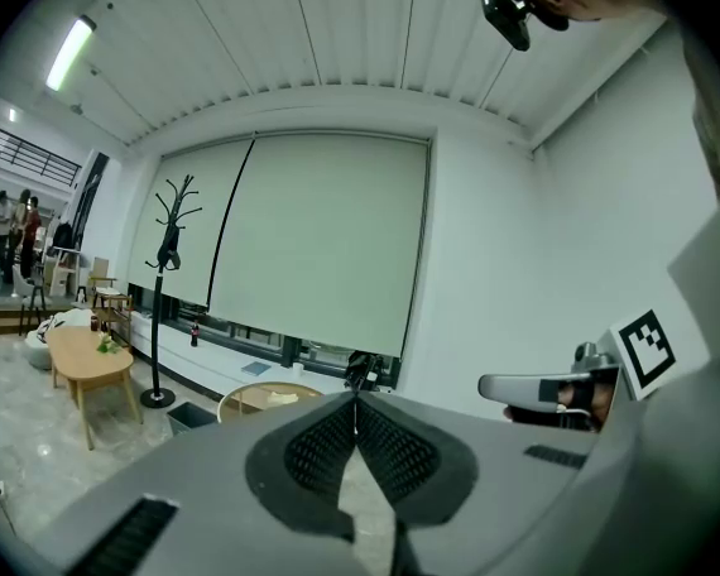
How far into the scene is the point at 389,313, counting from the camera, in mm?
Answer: About 1400mm.
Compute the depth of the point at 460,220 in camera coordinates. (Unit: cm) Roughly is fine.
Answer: About 123cm.
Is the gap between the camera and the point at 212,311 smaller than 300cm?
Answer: Yes.
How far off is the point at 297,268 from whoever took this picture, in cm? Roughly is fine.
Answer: About 145cm.
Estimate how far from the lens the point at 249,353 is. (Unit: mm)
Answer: About 1518mm.
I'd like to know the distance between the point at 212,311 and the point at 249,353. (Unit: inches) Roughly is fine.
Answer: About 20in.
